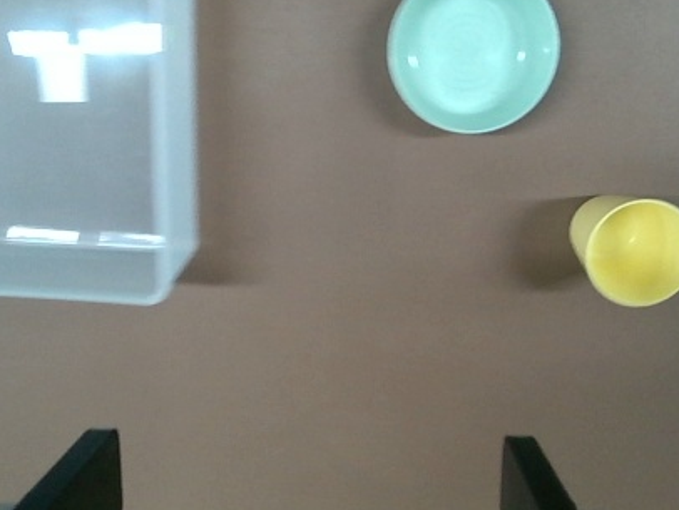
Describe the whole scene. A clear plastic container, a pale turquoise bowl and a yellow cup are spread out on a plain brown surface. Two dark gripper fingers show at the bottom edge of the photo.
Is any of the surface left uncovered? Yes, most of it.
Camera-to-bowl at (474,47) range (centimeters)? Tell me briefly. Maybe 49.2 cm.
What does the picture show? It shows a view from above of a clear container, a light turquoise bowl and a yellow cup on a brown surface, with dark gripper fingers below.
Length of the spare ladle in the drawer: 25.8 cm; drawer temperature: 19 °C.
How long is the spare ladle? The spare ladle is 25.8 cm long.
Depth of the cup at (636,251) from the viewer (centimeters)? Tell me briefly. Approximately 48.6 cm.
